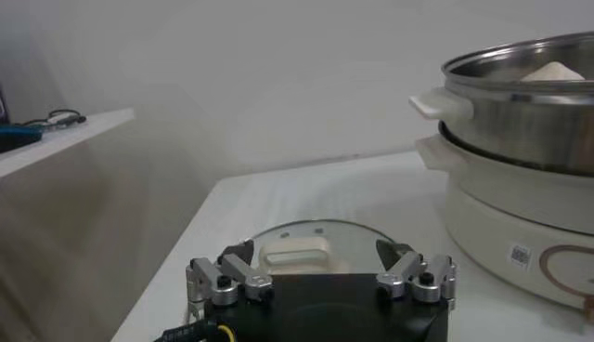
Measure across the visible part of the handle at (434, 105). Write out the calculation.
Real span ~ 6.3 cm
Edges: (411, 105), (471, 105)
Span in pixels = 471 - 411 = 60 px
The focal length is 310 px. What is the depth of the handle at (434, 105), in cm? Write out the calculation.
Depth = focal length * real span / span in pixels = 310 * 6.3 / 60 = 32.5 cm
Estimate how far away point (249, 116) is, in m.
0.722
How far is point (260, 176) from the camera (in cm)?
74.3
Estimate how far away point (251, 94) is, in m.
0.700
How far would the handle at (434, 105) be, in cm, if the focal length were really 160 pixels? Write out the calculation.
Depth = focal length * real span / span in pixels = 160 * 6.3 / 60 = 16.8 cm
